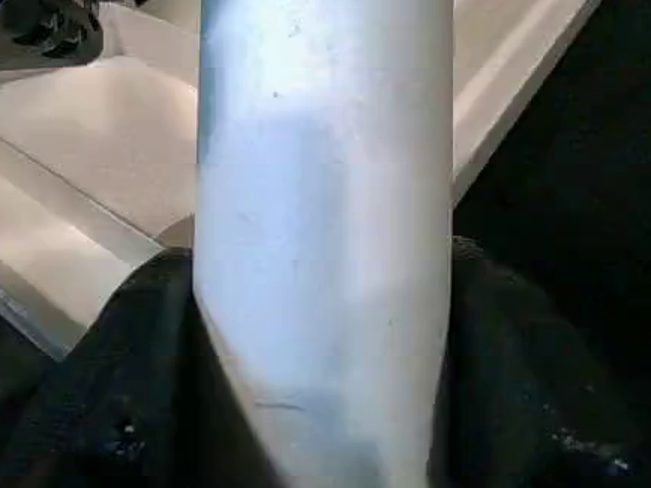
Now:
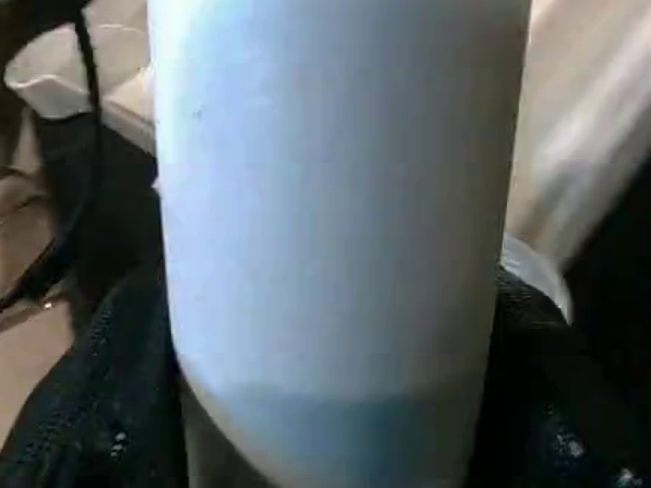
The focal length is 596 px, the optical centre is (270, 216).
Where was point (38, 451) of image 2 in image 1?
on the gripper
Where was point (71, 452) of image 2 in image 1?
on the gripper
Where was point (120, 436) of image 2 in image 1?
on the gripper
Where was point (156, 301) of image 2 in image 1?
on the gripper
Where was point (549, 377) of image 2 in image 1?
on the gripper
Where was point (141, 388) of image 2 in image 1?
on the gripper
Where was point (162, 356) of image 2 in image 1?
on the gripper
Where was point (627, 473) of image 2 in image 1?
on the gripper
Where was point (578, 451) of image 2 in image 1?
on the gripper
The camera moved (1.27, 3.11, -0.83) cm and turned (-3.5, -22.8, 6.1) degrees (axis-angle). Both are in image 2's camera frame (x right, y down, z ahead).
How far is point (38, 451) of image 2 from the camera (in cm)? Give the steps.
In image 1: it moves with the camera, so can't triangulate
Depth: about 6.0 cm
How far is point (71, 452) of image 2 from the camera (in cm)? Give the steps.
In image 1: it moves with the camera, so can't triangulate
Depth: about 6.0 cm
